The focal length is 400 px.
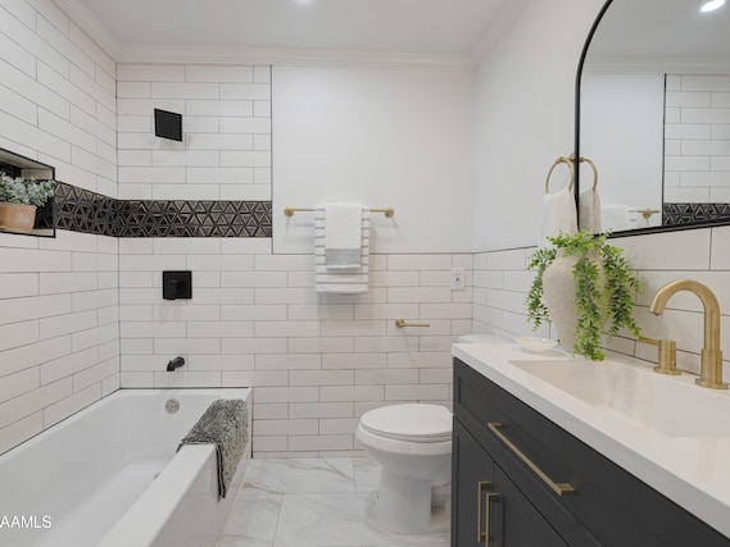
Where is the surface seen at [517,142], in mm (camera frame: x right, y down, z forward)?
(747, -643, 1989)

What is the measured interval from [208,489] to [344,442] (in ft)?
3.51

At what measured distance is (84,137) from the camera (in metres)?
2.02

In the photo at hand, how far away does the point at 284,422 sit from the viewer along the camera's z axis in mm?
2441

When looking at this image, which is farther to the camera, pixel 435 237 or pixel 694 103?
pixel 435 237

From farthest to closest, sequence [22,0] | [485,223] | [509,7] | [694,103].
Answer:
[485,223], [509,7], [22,0], [694,103]

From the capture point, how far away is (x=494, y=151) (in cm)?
224

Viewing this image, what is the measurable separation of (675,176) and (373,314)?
1652 millimetres

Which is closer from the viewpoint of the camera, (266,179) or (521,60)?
(521,60)

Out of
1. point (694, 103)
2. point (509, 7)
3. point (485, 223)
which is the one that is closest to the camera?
point (694, 103)

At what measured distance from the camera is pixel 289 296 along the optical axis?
7.99ft

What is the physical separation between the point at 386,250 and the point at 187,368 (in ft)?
4.67

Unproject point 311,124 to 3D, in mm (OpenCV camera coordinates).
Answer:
(-332, -910, 2417)

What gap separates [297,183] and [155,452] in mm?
1790

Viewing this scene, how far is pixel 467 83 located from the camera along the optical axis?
2.50m

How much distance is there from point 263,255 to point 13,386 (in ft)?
4.30

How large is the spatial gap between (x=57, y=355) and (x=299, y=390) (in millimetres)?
1270

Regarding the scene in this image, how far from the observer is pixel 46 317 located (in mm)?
1740

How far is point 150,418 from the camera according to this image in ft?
7.54

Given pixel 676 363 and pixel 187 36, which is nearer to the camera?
pixel 676 363

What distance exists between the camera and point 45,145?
173cm

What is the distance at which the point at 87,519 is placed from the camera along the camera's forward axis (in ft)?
5.67

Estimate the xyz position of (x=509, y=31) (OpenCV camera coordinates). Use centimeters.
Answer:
(74, -124, 207)
